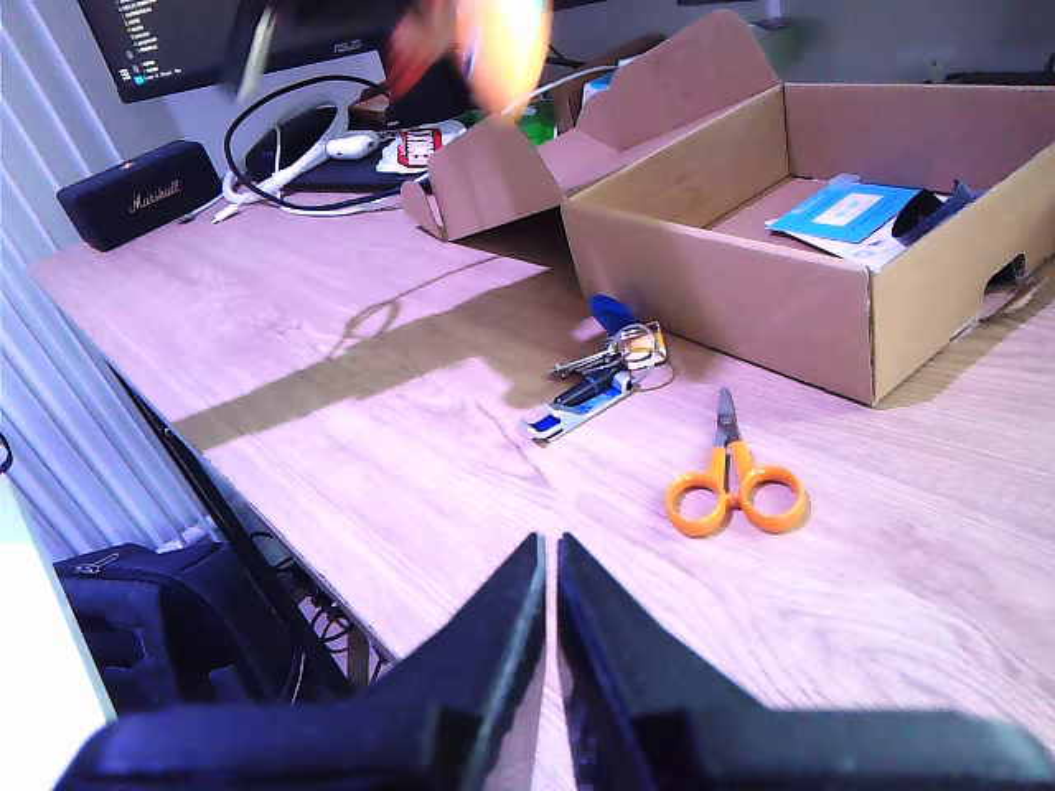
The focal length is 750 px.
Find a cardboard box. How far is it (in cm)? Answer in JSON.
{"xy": [492, 180], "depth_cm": 50.8}
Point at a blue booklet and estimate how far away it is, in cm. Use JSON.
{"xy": [844, 213], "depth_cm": 47.4}
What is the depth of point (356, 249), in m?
0.668
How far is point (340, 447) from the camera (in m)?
0.414
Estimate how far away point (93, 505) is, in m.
1.270
